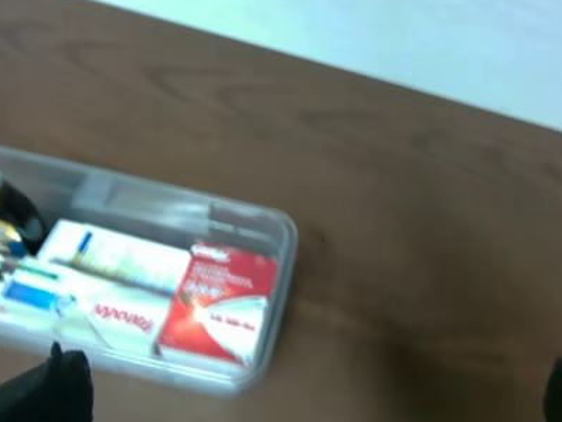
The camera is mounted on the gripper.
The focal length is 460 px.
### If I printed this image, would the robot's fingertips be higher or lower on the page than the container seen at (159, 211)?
lower

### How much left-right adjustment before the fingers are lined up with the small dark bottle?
24.8 cm left

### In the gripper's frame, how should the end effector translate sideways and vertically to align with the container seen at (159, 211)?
13.4 cm left; 7.9 cm down

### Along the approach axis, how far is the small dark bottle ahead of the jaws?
25.3 cm

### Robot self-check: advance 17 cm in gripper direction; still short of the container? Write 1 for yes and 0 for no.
1

